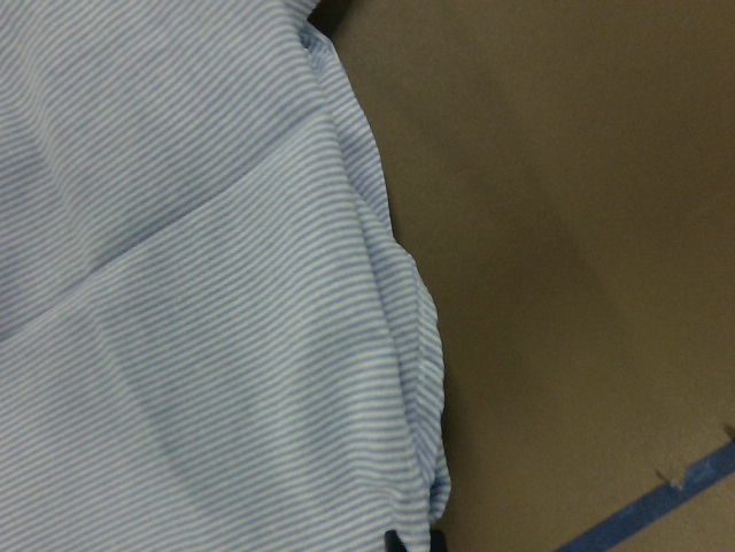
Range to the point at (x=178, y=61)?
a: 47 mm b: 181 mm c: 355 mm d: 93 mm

b

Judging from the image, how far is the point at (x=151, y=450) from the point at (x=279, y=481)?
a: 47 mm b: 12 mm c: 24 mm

a

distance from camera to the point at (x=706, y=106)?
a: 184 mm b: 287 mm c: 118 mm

a

